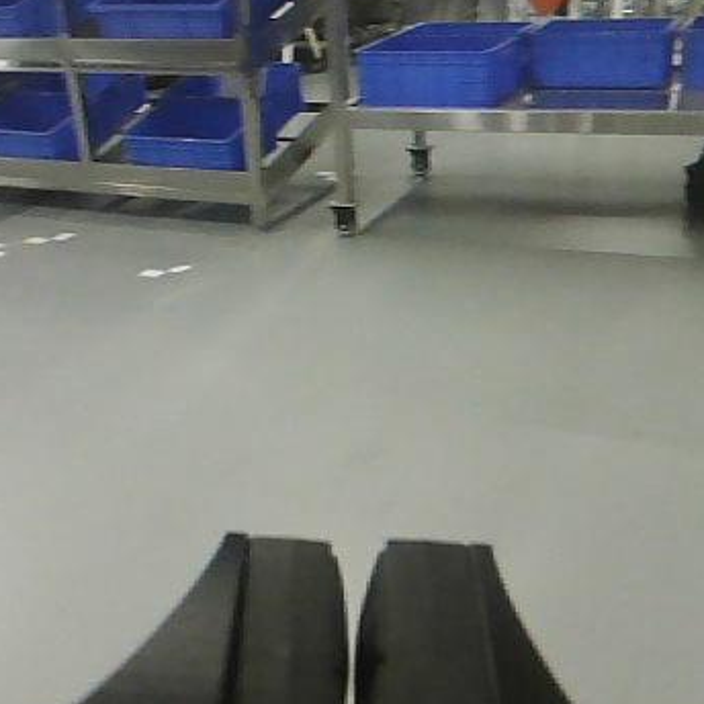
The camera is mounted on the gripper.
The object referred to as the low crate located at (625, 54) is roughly 39.2 cm long.
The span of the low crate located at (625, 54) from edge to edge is 18.8 cm.
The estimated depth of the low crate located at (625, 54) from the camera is 287.3 cm.
